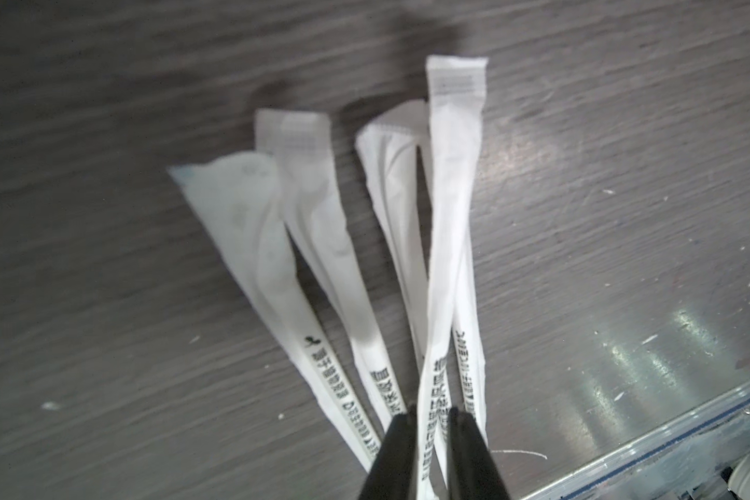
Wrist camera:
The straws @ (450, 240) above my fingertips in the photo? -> Yes
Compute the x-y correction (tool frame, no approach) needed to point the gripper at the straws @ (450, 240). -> Right by 6 mm, then up by 50 mm
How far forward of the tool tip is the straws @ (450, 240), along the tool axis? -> 12 mm
